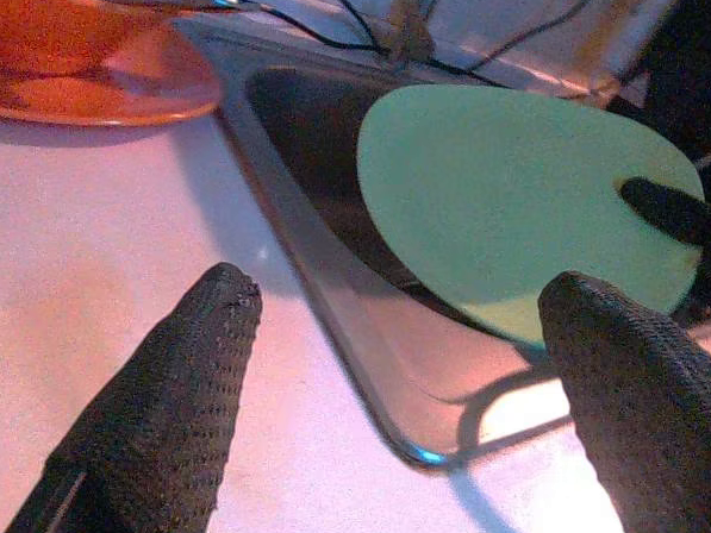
Which of the point at (496,369) and the point at (625,219) is at the front, depth-wise? The point at (496,369)
Which of the point at (368,521) and the point at (525,518) is at the front, depth-wise? The point at (368,521)
Which of the point at (128,133) and the point at (662,380) is at the front, depth-wise? The point at (662,380)
For this image, determine the depth of the point at (409,38). Give it in centimetres. 50.6 cm
